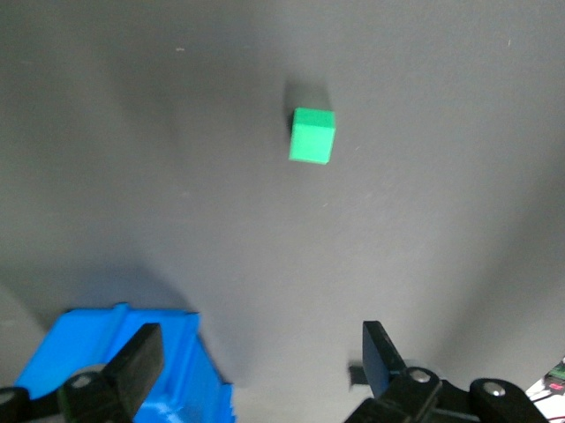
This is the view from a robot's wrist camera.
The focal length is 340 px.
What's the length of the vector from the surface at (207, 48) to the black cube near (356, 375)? 60.3 cm
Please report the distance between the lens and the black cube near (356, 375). 64.3 cm
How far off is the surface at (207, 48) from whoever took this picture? 28.9 cm
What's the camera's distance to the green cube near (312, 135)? 30.1 cm
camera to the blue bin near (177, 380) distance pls 46.8 cm
